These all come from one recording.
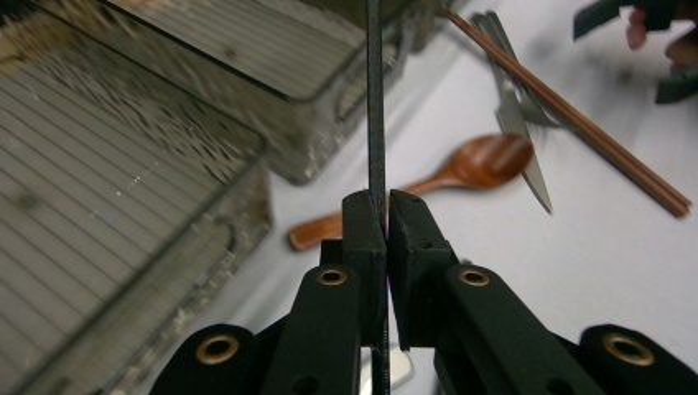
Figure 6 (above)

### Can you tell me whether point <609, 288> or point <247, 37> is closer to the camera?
point <609, 288>

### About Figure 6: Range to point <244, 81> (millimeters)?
180

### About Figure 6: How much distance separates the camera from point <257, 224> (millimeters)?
192

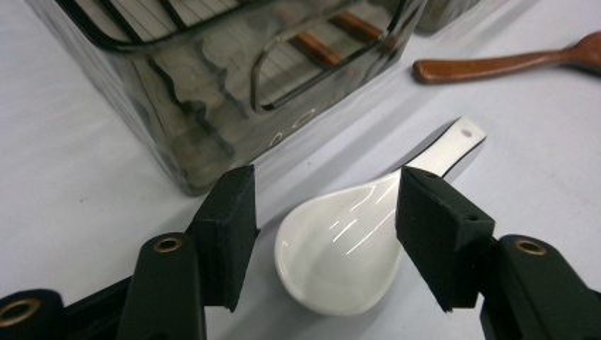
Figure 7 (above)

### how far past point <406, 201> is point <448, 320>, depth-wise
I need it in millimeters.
28

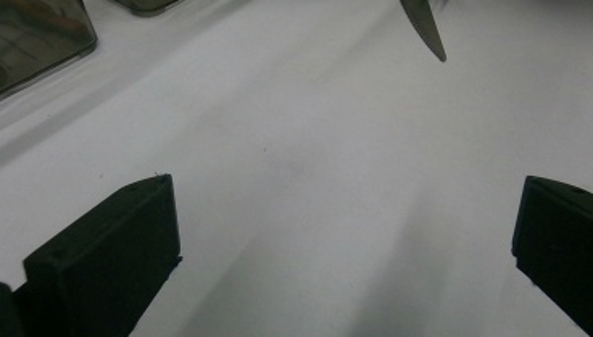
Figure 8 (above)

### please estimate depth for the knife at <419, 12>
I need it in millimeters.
229

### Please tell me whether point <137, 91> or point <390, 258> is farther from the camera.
point <137, 91>

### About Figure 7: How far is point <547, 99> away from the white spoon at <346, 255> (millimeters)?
174

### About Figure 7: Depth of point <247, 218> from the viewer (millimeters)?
87

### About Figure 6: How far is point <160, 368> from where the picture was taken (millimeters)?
174

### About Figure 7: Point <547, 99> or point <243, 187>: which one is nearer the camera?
point <243, 187>

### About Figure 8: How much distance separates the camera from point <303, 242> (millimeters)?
127

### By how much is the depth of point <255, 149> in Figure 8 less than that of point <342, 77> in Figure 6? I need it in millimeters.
42

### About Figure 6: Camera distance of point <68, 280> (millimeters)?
188

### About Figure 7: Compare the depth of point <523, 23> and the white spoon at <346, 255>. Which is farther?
point <523, 23>

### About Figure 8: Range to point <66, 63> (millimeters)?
167

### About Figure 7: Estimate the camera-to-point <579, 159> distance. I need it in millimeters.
165

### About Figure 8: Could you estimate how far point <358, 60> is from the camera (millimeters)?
192

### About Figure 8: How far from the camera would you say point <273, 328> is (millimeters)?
110

